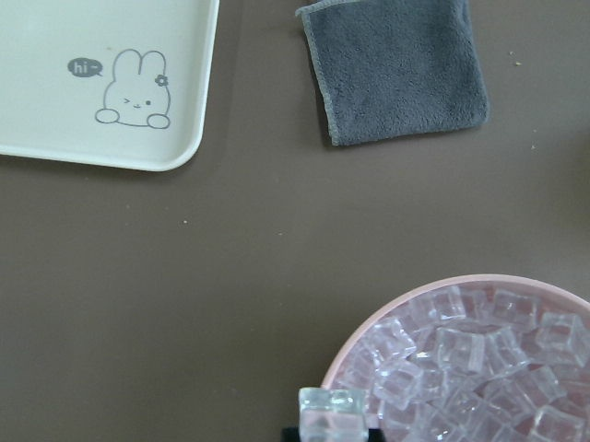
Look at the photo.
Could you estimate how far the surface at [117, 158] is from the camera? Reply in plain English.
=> The surface at [117, 158] sits 33.6 cm from the camera.
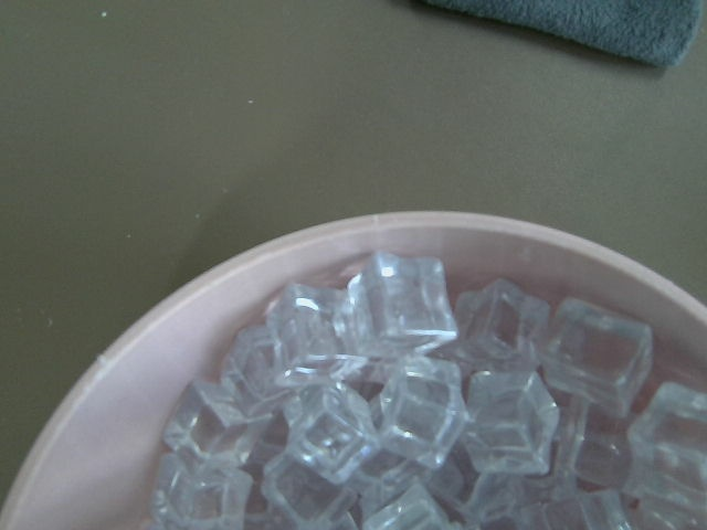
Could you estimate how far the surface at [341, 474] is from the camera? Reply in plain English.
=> The surface at [341, 474] sits 15.6 cm from the camera.
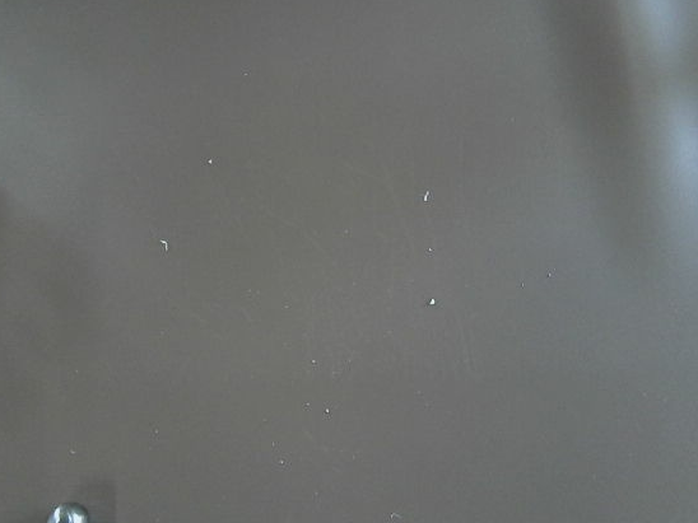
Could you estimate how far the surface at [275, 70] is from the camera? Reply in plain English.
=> The surface at [275, 70] sits 41.1 cm from the camera.
